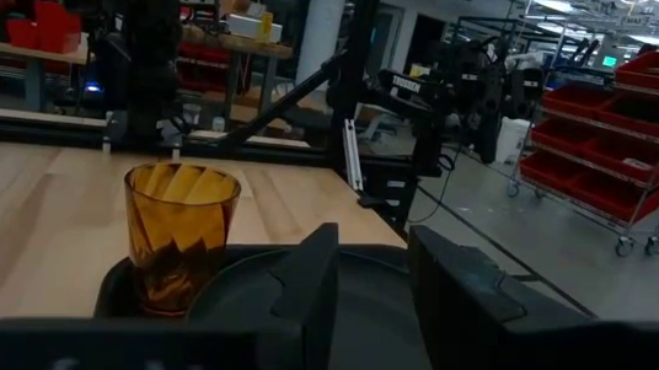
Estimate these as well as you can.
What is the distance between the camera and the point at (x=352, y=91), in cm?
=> The point at (x=352, y=91) sits about 78.7 centimetres away.
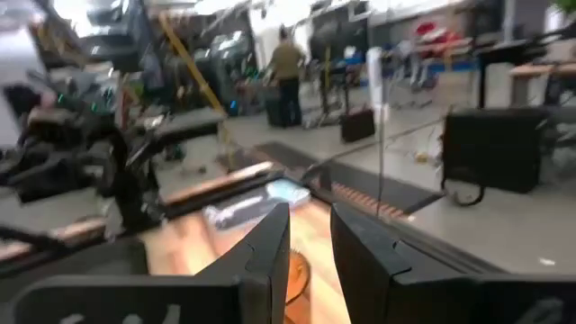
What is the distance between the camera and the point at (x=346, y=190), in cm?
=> The point at (x=346, y=190) sits about 237.5 centimetres away.
